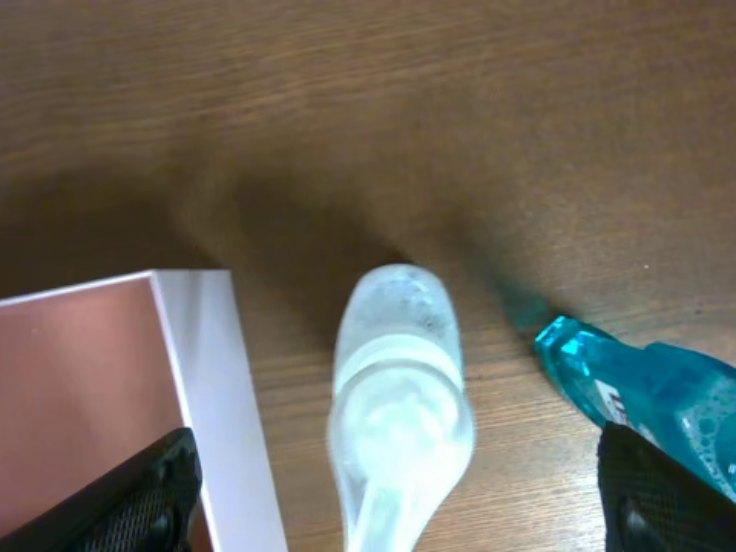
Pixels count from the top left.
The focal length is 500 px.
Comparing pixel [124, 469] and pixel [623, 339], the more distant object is pixel [623, 339].
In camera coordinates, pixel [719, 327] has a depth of 27.4 centimetres.
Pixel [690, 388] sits 15.0 centimetres from the camera.
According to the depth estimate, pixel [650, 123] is 27.3 centimetres from the camera.
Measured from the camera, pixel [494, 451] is 28.1 centimetres away.
